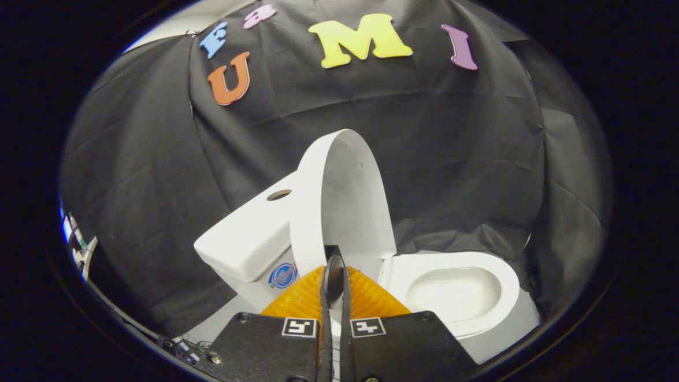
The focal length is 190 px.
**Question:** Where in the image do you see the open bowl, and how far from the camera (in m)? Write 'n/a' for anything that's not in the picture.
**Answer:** column 454, row 290, 0.395 meters

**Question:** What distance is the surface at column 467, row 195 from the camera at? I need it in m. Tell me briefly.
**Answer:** Maybe 0.870 meters.

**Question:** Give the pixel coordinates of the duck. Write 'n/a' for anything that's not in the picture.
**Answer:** n/a

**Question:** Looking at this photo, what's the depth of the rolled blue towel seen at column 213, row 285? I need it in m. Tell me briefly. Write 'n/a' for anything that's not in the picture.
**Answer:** n/a

